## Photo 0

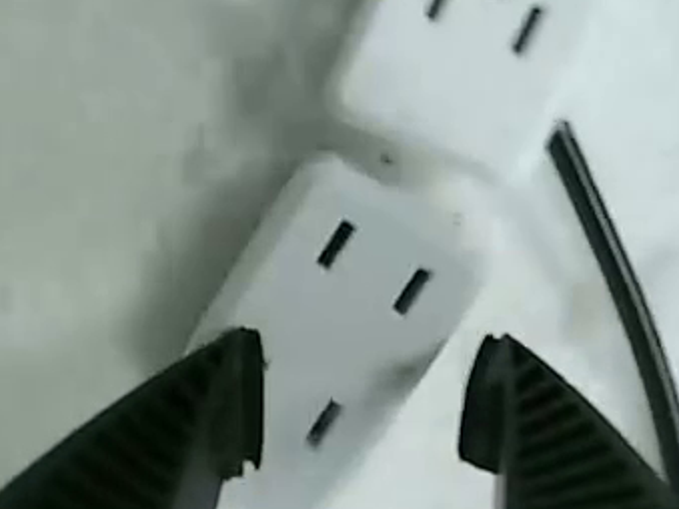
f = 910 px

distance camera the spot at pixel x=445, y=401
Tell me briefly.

Maybe 146 millimetres.

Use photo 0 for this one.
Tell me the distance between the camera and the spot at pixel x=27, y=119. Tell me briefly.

142 millimetres.

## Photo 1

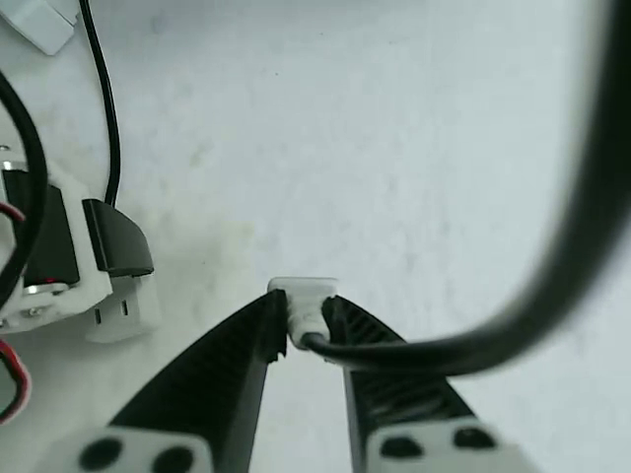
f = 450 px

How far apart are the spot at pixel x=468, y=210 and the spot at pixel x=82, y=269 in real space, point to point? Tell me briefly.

Best guess: 191 millimetres.

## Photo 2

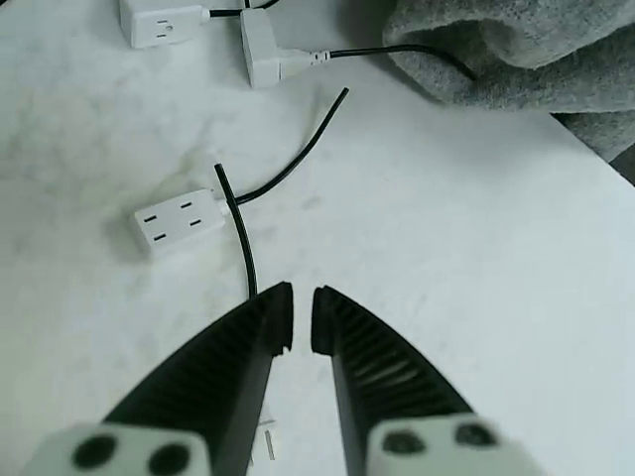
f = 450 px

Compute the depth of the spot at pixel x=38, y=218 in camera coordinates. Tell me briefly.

Depth: 254 millimetres.

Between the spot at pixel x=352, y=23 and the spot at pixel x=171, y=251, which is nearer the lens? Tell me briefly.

Going with the spot at pixel x=171, y=251.

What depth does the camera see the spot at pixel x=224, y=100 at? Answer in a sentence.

The camera is 315 millimetres from the spot at pixel x=224, y=100.

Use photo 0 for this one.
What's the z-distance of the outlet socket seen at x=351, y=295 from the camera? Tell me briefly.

Roughly 137 millimetres from the viewpoint.

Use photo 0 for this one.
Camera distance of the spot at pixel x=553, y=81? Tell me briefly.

Roughly 123 millimetres.

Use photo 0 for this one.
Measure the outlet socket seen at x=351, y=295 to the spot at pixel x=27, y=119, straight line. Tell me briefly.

Just about 59 millimetres.

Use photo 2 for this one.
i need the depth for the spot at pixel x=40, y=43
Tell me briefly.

Roughly 284 millimetres.

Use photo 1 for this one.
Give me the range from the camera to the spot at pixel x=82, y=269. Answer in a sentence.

It's roughly 140 millimetres from the lens.

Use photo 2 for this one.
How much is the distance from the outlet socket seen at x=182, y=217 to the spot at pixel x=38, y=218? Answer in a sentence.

That's roughly 78 millimetres.

